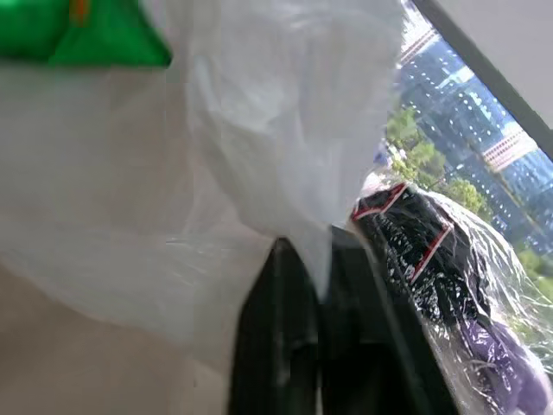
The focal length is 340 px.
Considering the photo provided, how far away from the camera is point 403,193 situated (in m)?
0.38

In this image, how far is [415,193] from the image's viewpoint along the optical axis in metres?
0.38

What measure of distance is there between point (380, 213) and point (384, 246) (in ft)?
0.13

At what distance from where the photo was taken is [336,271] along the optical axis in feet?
0.22

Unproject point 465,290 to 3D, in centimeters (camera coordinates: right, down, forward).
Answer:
(18.6, 8.1, 32.6)

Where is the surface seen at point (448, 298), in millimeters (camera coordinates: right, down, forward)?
(169, 88, 324)

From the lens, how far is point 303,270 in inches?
2.65

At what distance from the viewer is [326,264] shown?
69mm

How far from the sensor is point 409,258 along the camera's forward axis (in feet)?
1.10

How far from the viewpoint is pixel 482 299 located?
0.33 m

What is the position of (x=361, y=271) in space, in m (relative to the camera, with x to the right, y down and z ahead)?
(0.017, 0.012, 0.066)

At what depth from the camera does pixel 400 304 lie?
0.06 metres

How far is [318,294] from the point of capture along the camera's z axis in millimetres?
66
